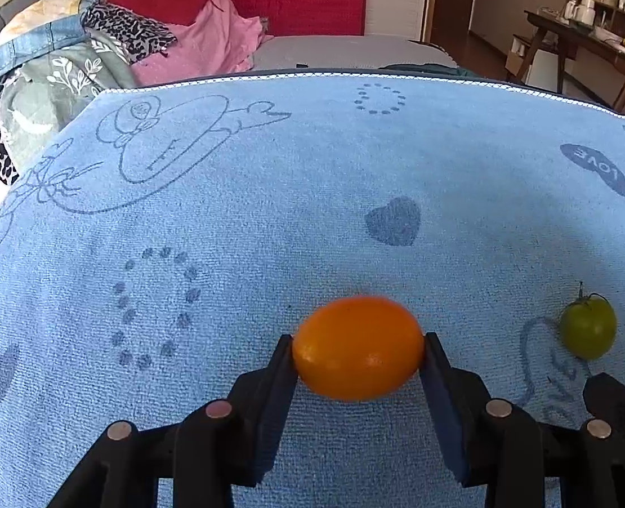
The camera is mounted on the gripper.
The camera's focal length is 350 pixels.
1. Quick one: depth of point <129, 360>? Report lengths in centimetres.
Seen from the camera, point <129, 360> lies at a depth of 13.3 cm.
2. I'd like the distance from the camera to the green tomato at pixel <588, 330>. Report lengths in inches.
The camera sees the green tomato at pixel <588, 330> at a depth of 4.4 in.
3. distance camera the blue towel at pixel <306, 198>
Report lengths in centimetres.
The estimated depth of the blue towel at pixel <306, 198> from the camera is 19.4 cm.
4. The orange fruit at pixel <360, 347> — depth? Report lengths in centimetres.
The distance from the camera to the orange fruit at pixel <360, 347> is 10.1 cm.
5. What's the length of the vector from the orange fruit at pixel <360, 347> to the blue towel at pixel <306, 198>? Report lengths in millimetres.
The distance separating the orange fruit at pixel <360, 347> and the blue towel at pixel <306, 198> is roughly 111 mm.
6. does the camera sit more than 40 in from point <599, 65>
yes
